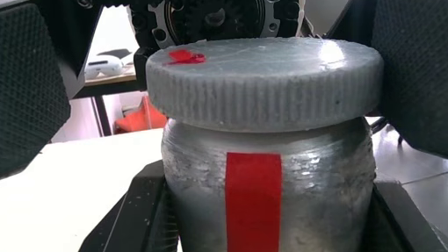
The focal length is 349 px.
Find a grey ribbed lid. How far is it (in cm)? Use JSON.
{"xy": [262, 83], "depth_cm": 5.7}
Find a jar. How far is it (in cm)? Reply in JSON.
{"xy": [258, 233], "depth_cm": 6.4}
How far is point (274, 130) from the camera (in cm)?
5.9
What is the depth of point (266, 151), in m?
0.061
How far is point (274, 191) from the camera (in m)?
0.061
